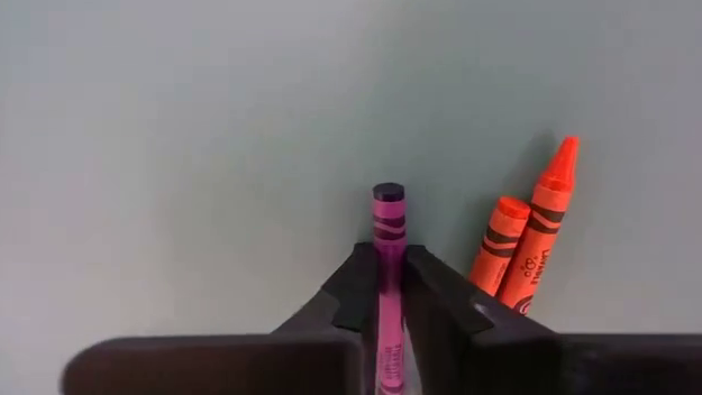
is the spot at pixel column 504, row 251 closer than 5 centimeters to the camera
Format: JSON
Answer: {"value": false}
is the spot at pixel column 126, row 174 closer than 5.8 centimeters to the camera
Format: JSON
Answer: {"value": false}
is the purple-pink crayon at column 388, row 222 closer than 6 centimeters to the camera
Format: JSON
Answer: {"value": false}
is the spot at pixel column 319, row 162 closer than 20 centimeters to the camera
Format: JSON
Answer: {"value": true}
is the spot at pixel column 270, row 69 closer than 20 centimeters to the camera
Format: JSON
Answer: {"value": true}
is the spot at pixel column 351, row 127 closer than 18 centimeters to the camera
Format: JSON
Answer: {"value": true}
